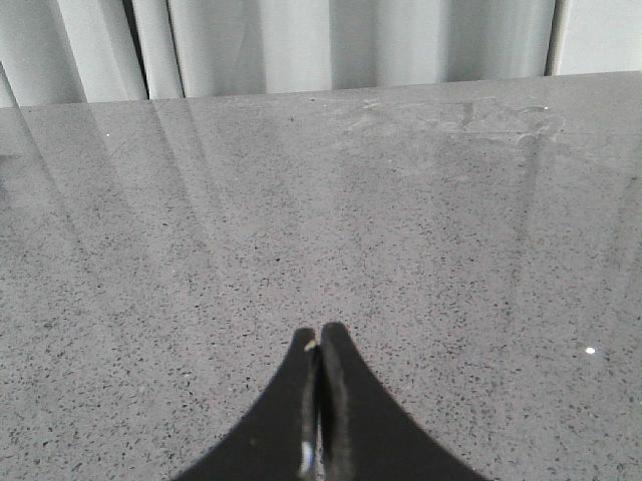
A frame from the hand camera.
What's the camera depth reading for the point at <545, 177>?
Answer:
About 46.1cm
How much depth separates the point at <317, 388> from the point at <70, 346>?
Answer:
About 24.2cm
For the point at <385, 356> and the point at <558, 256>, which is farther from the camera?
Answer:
The point at <558, 256>
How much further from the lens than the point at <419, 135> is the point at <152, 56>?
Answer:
About 15.2cm
